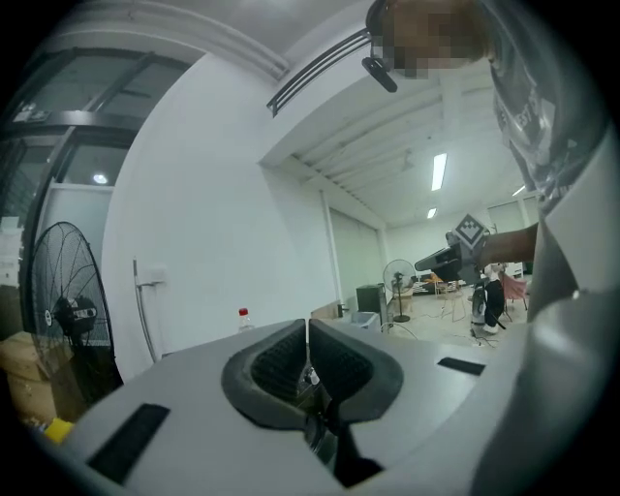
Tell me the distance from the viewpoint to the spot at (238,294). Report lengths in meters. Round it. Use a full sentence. The distance between the camera and the spot at (238,294) comes out to 1.03 m.
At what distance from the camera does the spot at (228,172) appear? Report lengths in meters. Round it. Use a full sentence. Looking through the camera, the spot at (228,172) is about 1.12 m away.
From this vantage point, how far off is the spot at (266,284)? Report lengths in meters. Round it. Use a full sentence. In camera coordinates, the spot at (266,284) has a depth of 1.23 m.
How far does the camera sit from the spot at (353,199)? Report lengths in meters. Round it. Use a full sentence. The spot at (353,199) is at a depth of 2.95 m.
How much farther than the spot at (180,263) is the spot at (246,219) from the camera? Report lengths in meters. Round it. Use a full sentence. The camera's distance to the spot at (246,219) is greater than its distance to the spot at (180,263) by 0.43 m.
